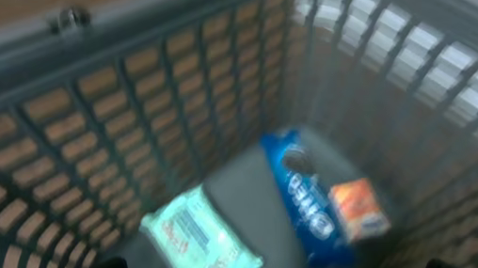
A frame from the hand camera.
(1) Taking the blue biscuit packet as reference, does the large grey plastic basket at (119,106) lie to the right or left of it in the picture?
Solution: left
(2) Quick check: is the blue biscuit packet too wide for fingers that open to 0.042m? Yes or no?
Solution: Yes.
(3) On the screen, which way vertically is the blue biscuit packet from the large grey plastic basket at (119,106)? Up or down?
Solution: down
